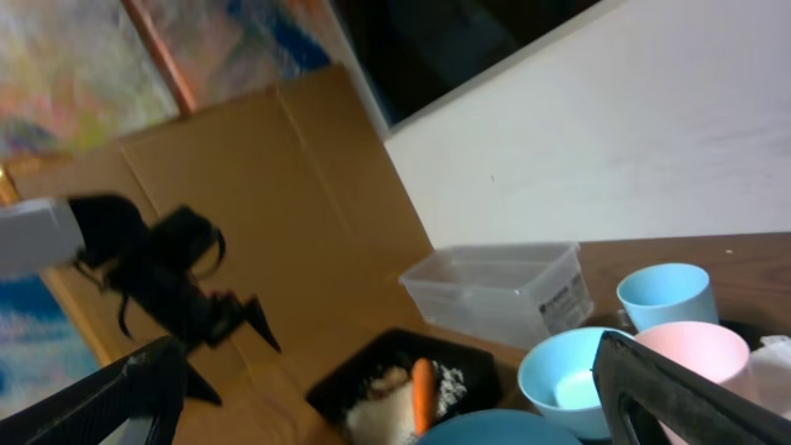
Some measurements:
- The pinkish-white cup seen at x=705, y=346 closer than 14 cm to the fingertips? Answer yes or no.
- no
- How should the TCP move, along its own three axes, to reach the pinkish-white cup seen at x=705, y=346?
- right: 24.0 cm, down: 14.4 cm and forward: 16.7 cm
